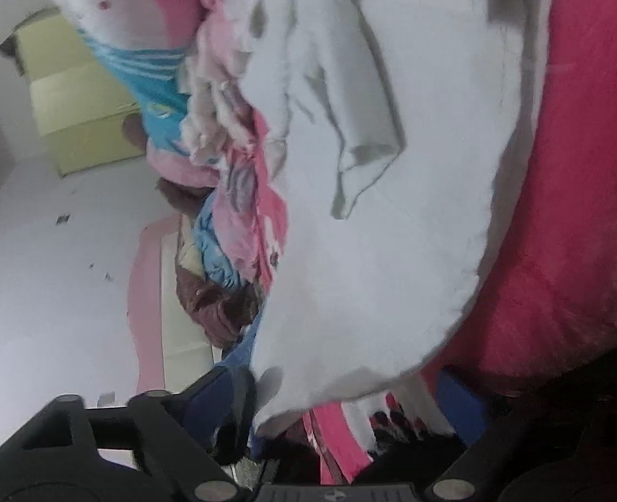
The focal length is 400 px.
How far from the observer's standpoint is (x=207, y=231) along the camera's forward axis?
1369mm

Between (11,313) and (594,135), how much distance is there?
7.274ft

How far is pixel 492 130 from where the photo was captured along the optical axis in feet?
0.291

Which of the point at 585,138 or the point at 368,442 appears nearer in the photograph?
the point at 585,138

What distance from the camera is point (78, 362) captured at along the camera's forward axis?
1463 millimetres

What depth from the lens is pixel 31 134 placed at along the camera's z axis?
2.377m

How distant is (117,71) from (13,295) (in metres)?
1.557

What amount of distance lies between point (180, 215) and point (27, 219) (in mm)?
1210

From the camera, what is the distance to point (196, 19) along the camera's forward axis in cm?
71.6

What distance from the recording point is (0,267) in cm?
182.0

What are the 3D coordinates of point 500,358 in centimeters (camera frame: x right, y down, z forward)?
(6.1, 3.4, 11.6)

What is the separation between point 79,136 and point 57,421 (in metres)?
2.531

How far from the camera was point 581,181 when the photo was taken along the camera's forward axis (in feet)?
0.234

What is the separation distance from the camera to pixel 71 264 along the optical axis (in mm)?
1826

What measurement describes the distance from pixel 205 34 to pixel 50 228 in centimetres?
190.8

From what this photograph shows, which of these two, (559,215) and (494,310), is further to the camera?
(494,310)

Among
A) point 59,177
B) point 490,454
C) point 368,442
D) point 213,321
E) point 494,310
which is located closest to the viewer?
point 490,454

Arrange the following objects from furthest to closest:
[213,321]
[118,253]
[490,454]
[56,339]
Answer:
1. [118,253]
2. [56,339]
3. [213,321]
4. [490,454]

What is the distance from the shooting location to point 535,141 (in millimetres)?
79

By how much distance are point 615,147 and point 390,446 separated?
21.1cm

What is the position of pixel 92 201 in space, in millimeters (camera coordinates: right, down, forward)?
(-1267, -304, 2139)

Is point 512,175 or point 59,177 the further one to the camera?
point 59,177

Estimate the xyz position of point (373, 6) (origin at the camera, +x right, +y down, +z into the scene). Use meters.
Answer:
(0.022, -0.088, 0.126)
